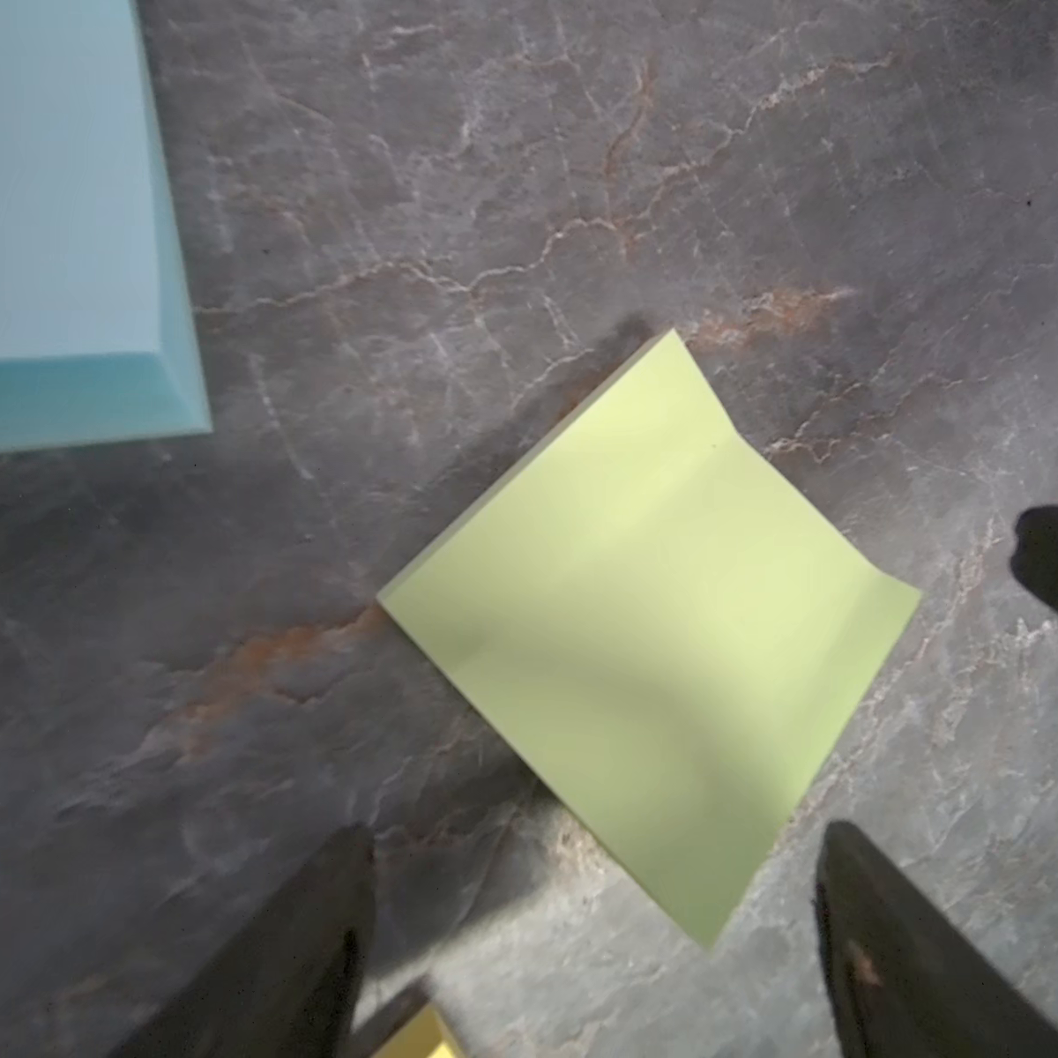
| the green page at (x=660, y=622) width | 9.0 cm |
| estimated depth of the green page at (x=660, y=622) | 12.4 cm |
